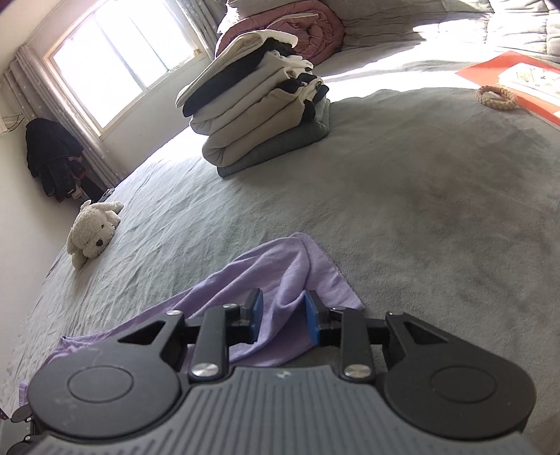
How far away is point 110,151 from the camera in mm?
2223

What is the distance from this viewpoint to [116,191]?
127.4cm

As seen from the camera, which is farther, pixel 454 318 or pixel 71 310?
pixel 71 310

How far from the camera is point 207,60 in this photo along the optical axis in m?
2.014

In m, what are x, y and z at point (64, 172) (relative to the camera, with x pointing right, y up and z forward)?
(-2.077, 0.578, 1.807)

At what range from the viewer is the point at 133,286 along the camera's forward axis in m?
0.323

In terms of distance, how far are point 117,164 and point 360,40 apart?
255.6 cm

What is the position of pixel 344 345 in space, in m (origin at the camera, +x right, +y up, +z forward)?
(0.018, -0.032, 0.069)

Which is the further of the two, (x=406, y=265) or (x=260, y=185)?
(x=260, y=185)

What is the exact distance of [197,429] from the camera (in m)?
0.038

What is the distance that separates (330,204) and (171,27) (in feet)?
9.322

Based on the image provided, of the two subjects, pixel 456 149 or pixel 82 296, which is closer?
pixel 456 149

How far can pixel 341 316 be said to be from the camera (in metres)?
0.092

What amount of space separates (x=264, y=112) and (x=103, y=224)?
0.545 m

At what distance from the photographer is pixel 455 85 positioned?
25.8 cm

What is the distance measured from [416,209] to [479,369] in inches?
5.73

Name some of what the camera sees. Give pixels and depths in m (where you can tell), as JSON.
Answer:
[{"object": "red book", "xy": [518, 81]}, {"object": "braided ring", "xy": [495, 96]}, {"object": "white plush dog", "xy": [93, 235], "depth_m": 0.559}]

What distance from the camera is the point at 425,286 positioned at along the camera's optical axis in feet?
0.430
